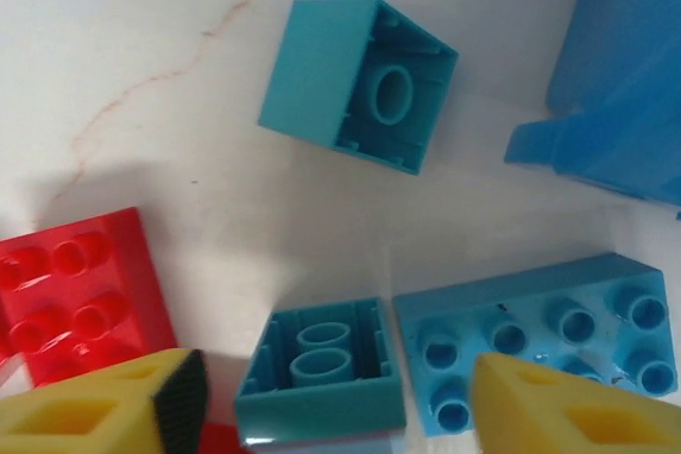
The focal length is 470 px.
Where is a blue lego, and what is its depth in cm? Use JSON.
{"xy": [360, 79], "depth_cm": 10.1}
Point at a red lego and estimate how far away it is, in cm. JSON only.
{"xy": [77, 287], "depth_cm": 11.4}
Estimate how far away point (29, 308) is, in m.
0.115
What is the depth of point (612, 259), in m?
0.123
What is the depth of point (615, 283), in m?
0.111
